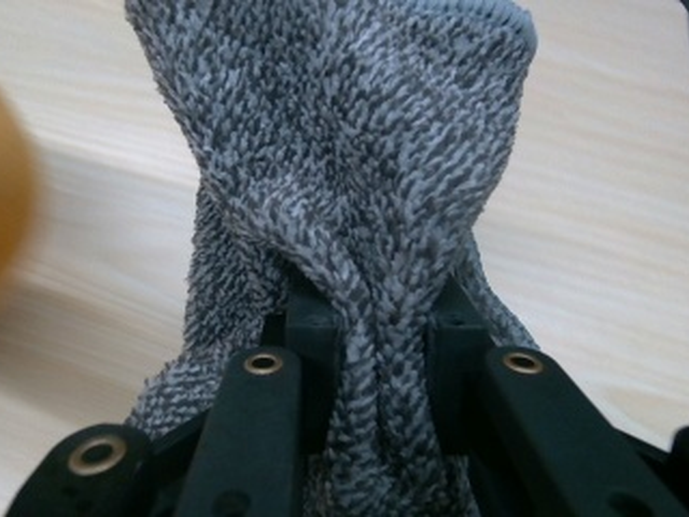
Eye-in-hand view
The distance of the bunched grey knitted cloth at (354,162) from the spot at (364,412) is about 4.1 cm.
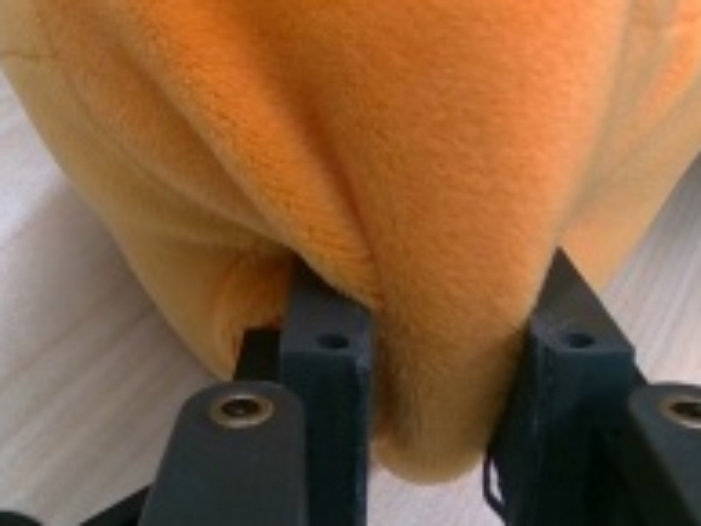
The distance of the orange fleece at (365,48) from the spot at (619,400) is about 4.1 cm.
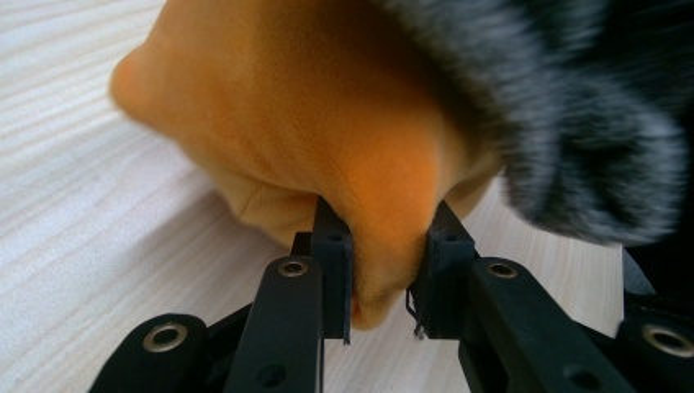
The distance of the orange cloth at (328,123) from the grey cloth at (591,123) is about 5.7 cm.
